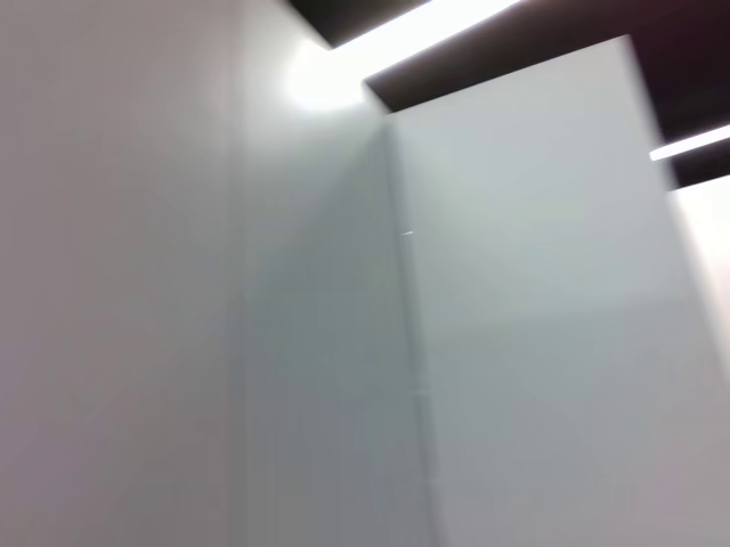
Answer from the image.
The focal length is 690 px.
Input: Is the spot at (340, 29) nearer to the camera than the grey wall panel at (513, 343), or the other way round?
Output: grey wall panel at (513, 343)
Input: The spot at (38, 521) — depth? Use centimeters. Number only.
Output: 48.2
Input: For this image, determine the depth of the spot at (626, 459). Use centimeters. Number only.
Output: 84.4
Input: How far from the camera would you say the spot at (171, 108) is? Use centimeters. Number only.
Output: 71.3
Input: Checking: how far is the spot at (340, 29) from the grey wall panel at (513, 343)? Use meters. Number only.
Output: 1.934
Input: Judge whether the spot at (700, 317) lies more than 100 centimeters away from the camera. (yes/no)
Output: no
